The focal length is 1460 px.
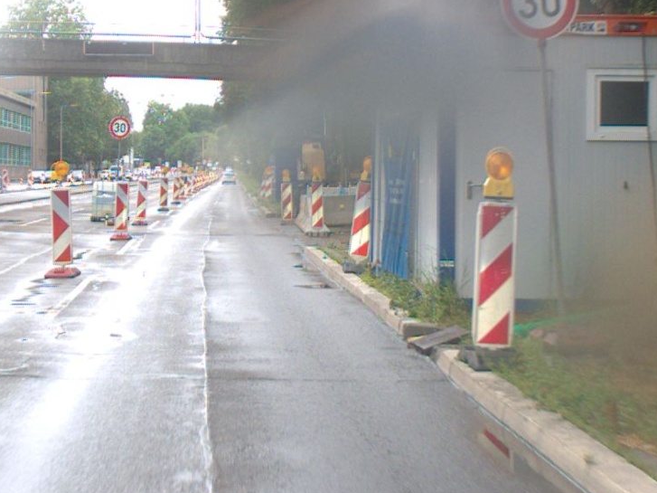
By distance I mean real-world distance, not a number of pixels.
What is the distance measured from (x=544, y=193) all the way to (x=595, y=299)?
43.3 inches

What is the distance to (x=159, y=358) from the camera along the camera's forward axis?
12.0 meters

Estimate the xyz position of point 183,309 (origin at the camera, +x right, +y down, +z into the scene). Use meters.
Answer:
(-1.63, 0.67, 16.45)

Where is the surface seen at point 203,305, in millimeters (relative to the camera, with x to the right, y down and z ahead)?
(-1451, 645, 16974)

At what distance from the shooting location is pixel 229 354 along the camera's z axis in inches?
487

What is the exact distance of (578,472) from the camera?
7.82 metres

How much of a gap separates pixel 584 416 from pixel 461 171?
19.8 ft

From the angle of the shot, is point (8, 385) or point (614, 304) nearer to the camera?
point (8, 385)

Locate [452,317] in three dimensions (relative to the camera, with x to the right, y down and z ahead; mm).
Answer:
(1169, 635, 14022)

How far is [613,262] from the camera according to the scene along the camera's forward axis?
574 inches

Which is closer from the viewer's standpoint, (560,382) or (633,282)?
(560,382)

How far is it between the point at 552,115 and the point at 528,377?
4871 millimetres

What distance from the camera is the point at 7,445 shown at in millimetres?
8147

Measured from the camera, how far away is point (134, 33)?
180ft

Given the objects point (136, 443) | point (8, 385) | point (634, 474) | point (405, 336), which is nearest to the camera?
point (634, 474)

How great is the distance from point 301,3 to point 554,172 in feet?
175

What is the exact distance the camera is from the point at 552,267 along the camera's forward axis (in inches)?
570

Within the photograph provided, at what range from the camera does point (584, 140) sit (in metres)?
14.4

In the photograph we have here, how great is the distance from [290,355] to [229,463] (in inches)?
181

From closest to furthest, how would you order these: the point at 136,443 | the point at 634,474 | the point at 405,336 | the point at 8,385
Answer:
the point at 634,474, the point at 136,443, the point at 8,385, the point at 405,336

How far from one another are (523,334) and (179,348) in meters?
3.06

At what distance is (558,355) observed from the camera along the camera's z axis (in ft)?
35.4
